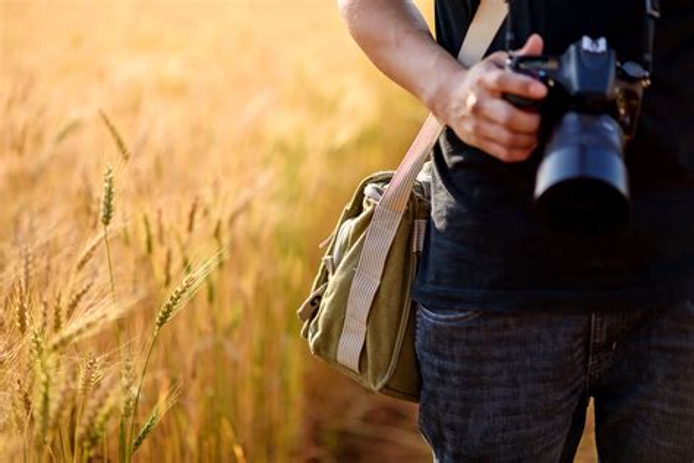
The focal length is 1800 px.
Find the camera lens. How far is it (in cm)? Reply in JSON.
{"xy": [583, 175], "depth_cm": 167.4}
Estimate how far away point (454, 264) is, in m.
1.957
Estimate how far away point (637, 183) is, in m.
1.912
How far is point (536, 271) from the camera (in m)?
1.916
